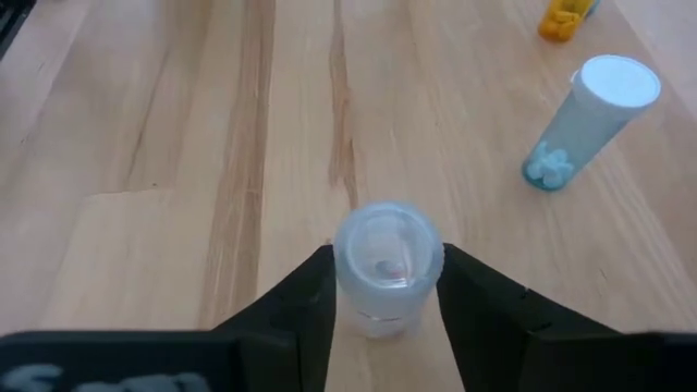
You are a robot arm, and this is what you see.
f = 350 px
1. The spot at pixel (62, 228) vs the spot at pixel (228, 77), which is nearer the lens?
the spot at pixel (62, 228)
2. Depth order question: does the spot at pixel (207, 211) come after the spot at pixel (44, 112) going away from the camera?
no
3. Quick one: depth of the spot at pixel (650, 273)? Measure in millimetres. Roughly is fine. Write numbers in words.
one hundred fifty-two millimetres
